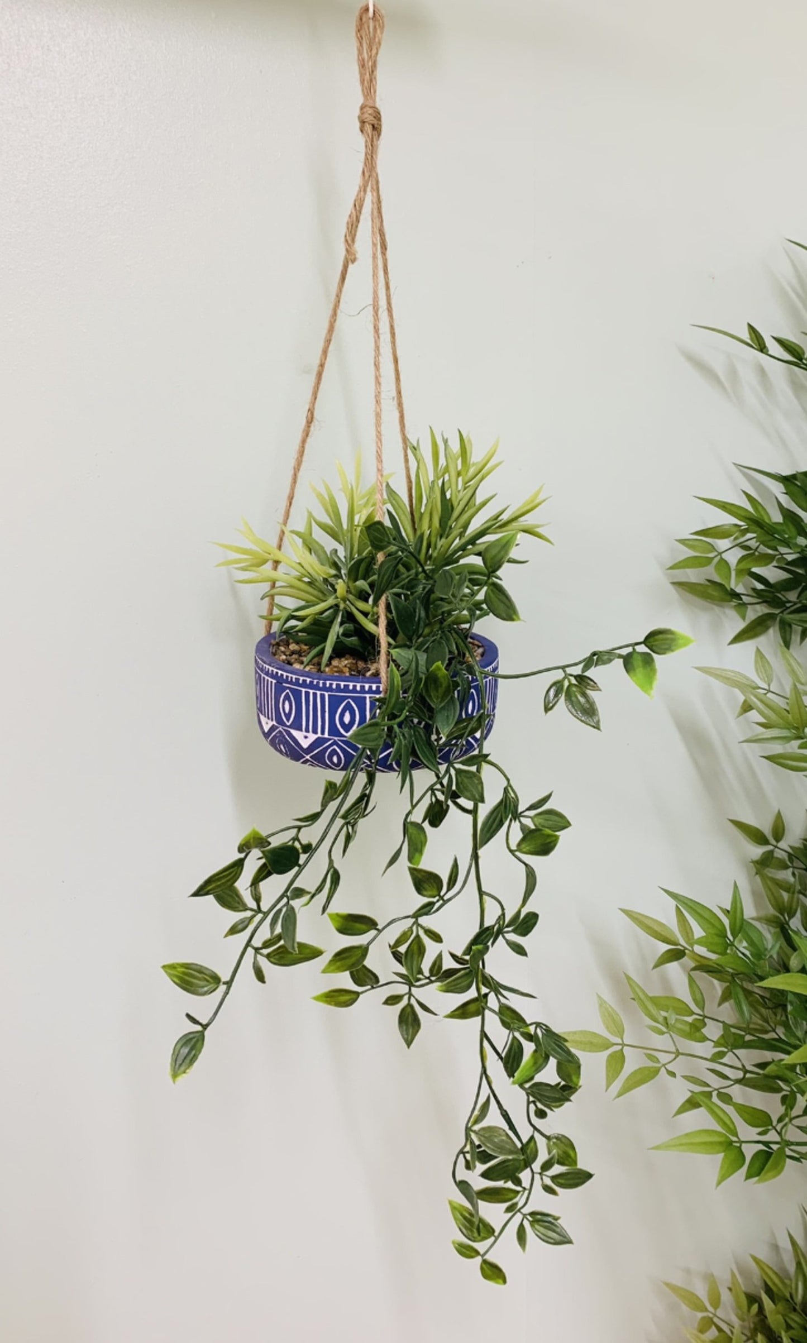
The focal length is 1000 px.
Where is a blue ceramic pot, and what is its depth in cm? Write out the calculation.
Position in the image: (341, 711)
Edge pixels: (258, 711), (494, 708)
Span in pixels = sqrt((494 - 258)^2 + (711 - 708)^2) = 236 px
Real span: about 11.9 cm
Depth = focal length * real span / span in pixels = 1000 * 11.9 / 236 = 50.4 cm
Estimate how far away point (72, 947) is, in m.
0.658
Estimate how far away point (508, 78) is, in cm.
64.7
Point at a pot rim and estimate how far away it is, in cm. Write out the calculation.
Position in the image: (349, 678)
Edge pixels: (256, 660), (497, 660)
Span in pixels = 497 - 256 = 241 px
Real span: about 12.7 cm
Depth = focal length * real span / span in pixels = 1000 * 12.7 / 241 = 52.7 cm
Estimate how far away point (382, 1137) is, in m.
0.743
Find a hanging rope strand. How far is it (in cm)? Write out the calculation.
Position in the image: (395, 364)
Edge pixels: (379, 187), (414, 525)
Span in pixels = sqrt((414 - 379)^2 + (525 - 187)^2) = 340 px
Real span: about 18.5 cm
Depth = focal length * real span / span in pixels = 1000 * 18.5 / 340 = 54.4 cm
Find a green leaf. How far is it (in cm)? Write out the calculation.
Position in the image: (697, 1142)
Edge pixels: (653, 1148), (731, 1141)
Span in pixels = sqrt((731 - 653)^2 + (1148 - 1141)^2) = 78 px
Real span: about 4.7 cm
Depth = focal length * real span / span in pixels = 1000 * 4.7 / 78 = 60.3 cm
